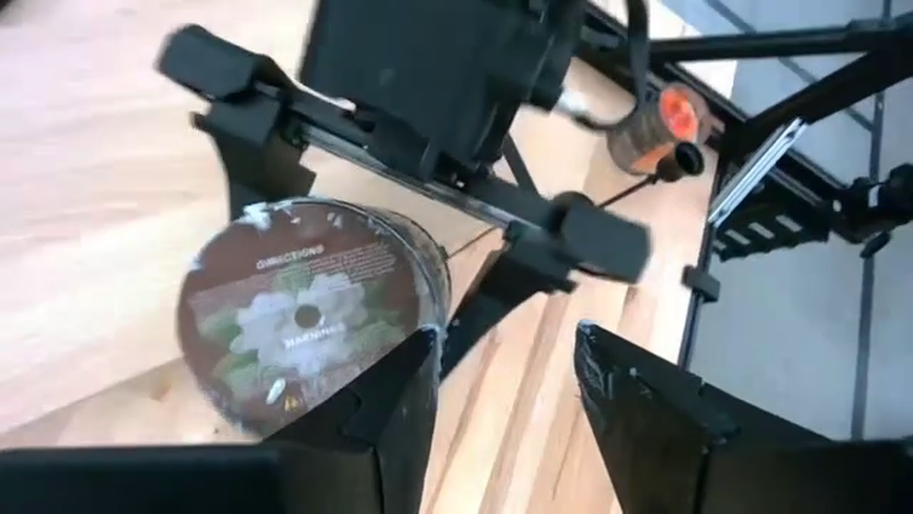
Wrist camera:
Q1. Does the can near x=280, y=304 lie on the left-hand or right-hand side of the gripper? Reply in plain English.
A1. The can near x=280, y=304 is positioned to the gripper's left.

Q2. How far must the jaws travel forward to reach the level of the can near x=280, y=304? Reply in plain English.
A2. Depth-wise, along the approach, the can near x=280, y=304 lies in front of the fingers by 35 mm.

